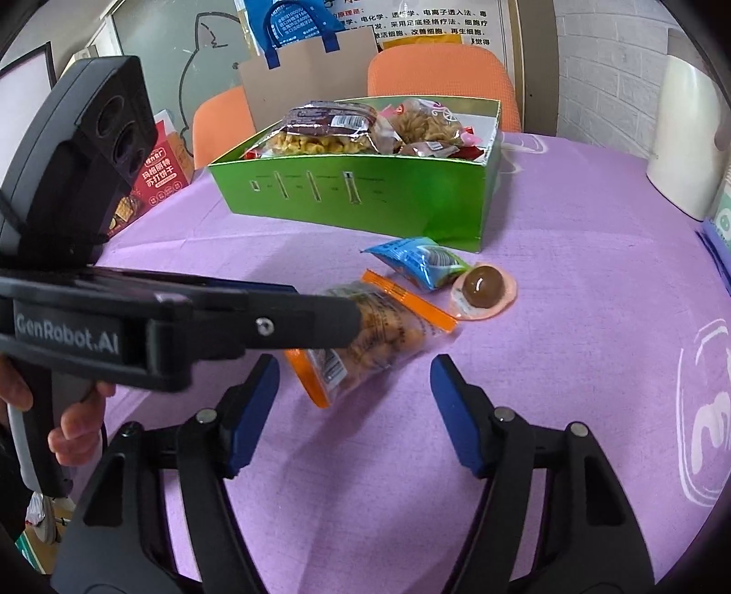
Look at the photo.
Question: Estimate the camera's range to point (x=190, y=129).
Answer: 1099 millimeters.

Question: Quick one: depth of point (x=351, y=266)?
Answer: 199 millimeters.

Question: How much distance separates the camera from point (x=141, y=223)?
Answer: 393 millimeters.

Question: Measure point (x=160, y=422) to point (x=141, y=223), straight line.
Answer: 412 millimeters.

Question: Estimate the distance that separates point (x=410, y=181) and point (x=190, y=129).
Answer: 1479 millimeters.

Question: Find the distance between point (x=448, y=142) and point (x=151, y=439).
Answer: 258 millimeters.

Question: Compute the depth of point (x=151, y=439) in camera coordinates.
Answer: 61 millimeters.

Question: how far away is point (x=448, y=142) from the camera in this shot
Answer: 199 millimeters.

